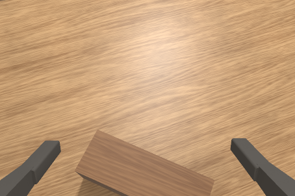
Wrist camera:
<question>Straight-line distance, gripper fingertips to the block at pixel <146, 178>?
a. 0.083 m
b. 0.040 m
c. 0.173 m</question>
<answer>a. 0.083 m</answer>
